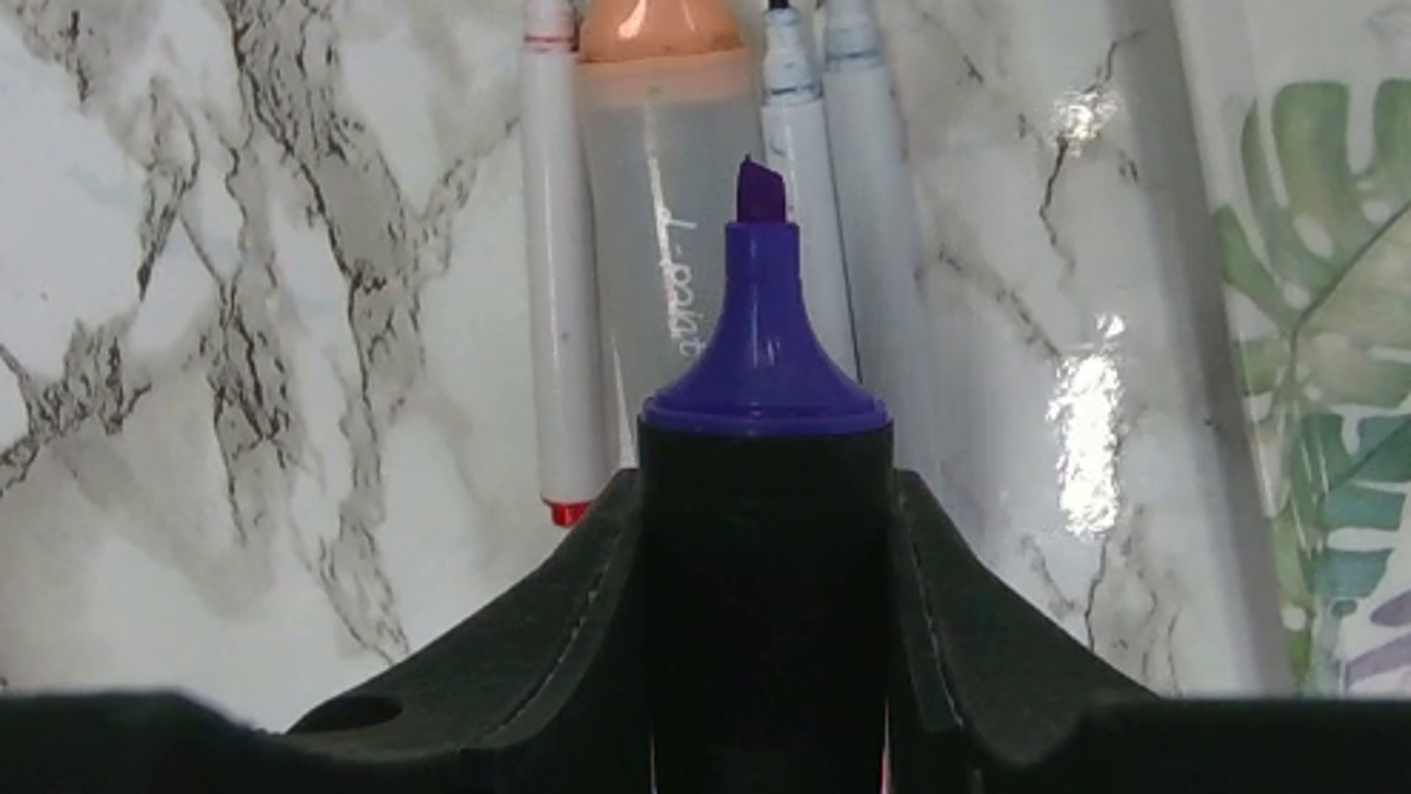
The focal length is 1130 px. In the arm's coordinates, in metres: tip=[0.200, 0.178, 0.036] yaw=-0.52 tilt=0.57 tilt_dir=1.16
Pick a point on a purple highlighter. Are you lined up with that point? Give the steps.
Purple highlighter: pixel (764, 449)
Where the gripper would land: (778, 496)
Gap right in the picture ~ 0.002 m
Gap up in the picture ~ 0.020 m
Picture right, in the arm's axes = (cos(yaw), sin(yaw)) = (cos(-0.52), sin(-0.52)) = (0.868, -0.497)
Picture up, in the arm's axes = (-sin(yaw), cos(yaw)) = (0.497, 0.868)
Move = gap right * picture right + gap up * picture up = 0.002 * (0.868, -0.497) + 0.020 * (0.497, 0.868) = (0.012, 0.016) m
New position = tip + move = (0.200, 0.178) + (0.012, 0.016) = (0.212, 0.194) m
Length of the move = sqrt(0.012**2 + 0.016**2) = 0.02000 m
Lined up (within 0.02 m)? 0.02000 >= 0.02, so no
